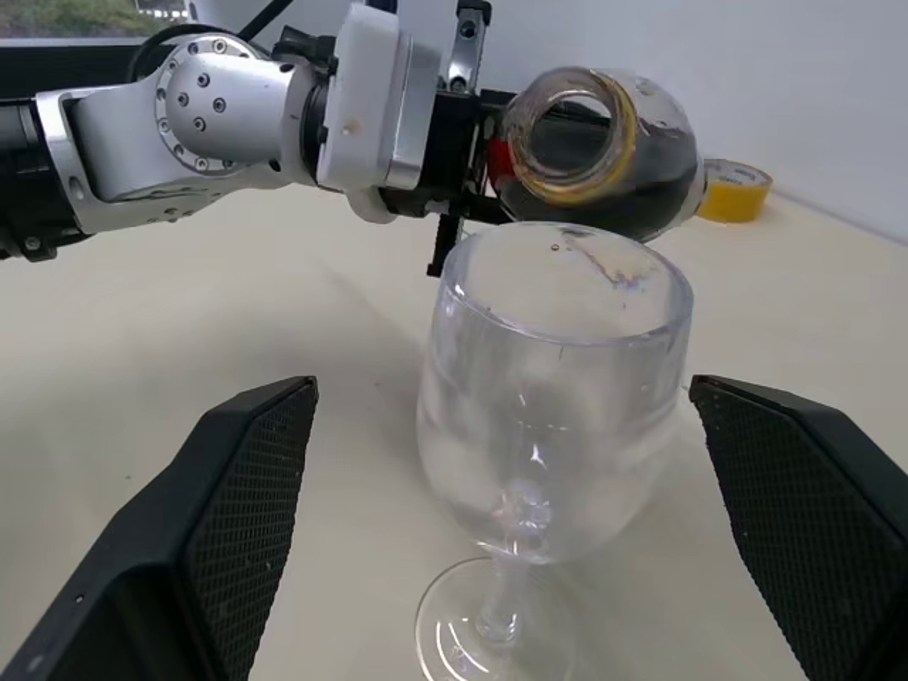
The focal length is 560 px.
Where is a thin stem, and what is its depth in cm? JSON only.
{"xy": [500, 616], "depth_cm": 22.9}
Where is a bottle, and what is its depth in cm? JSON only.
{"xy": [619, 121], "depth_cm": 15.2}
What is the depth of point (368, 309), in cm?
39.8
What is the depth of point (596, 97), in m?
0.156
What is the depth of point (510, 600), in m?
0.234
